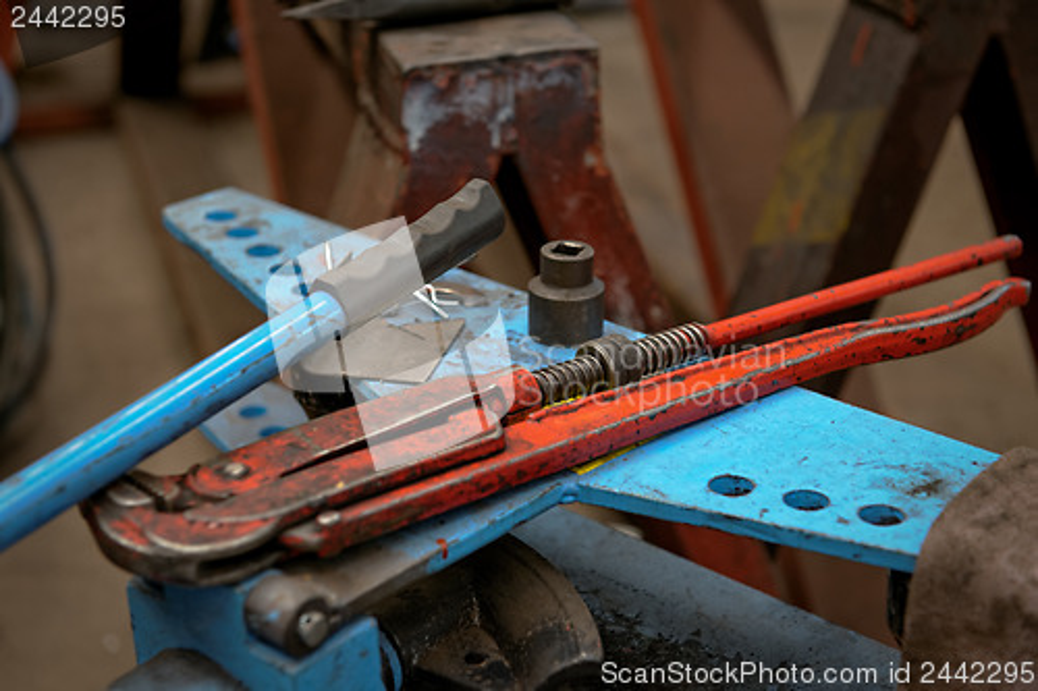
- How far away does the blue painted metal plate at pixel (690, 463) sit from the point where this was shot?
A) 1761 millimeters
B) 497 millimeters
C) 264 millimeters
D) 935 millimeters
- D
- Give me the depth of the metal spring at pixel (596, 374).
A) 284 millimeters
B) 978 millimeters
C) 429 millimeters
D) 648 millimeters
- B
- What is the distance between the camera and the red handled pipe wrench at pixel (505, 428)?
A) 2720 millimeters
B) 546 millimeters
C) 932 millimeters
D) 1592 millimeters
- C
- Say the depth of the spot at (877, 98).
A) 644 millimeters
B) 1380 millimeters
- B
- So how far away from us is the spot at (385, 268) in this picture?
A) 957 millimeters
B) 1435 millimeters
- A
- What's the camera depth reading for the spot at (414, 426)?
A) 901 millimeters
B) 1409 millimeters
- A
